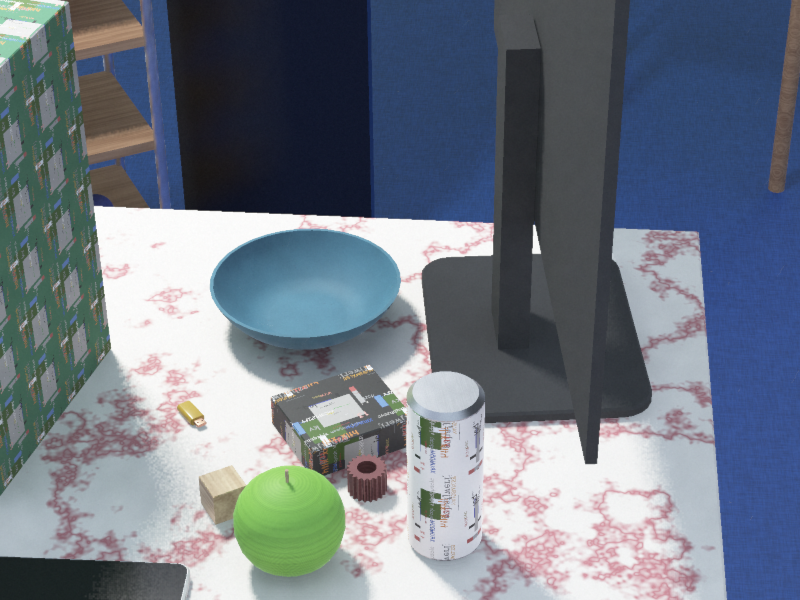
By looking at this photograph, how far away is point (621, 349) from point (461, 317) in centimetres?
13.5

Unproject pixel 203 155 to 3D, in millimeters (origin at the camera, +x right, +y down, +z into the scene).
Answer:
(-305, -224, 2869)

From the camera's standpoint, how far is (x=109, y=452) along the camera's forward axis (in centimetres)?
140.1

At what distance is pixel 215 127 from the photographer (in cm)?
283.8

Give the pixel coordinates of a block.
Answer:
[220, 493]

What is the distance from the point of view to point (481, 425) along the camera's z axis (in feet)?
4.084

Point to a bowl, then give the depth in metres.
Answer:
(305, 287), 1.570 metres

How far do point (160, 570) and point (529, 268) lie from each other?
37.7 cm

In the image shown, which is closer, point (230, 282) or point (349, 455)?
point (349, 455)

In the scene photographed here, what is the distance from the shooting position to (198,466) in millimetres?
1387

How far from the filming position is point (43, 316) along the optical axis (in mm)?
1377

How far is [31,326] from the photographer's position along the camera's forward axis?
136.1 centimetres

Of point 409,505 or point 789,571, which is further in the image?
point 789,571

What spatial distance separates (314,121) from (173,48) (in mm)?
239

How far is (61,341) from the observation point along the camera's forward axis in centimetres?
141.5

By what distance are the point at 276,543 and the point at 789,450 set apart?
5.021ft

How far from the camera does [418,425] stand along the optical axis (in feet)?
4.052

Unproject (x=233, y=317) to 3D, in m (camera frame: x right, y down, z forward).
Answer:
(-0.136, 0.014, 1.506)

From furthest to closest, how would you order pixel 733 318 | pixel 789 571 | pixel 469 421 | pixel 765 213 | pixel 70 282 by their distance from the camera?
pixel 765 213
pixel 733 318
pixel 789 571
pixel 70 282
pixel 469 421
